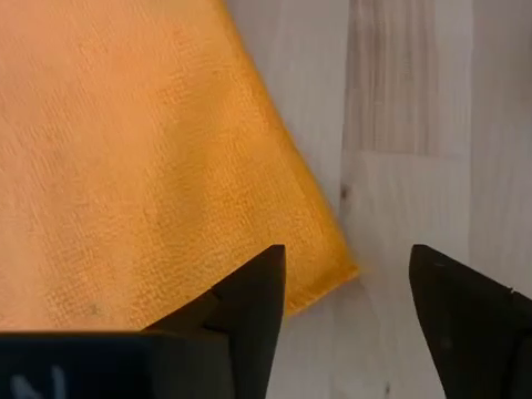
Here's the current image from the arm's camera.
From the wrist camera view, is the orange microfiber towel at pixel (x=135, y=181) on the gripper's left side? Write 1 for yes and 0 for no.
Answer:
1
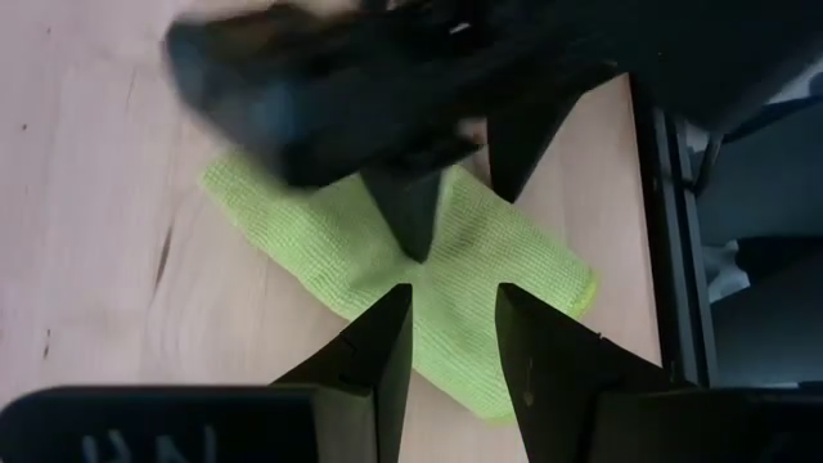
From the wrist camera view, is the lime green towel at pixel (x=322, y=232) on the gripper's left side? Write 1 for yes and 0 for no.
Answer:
1
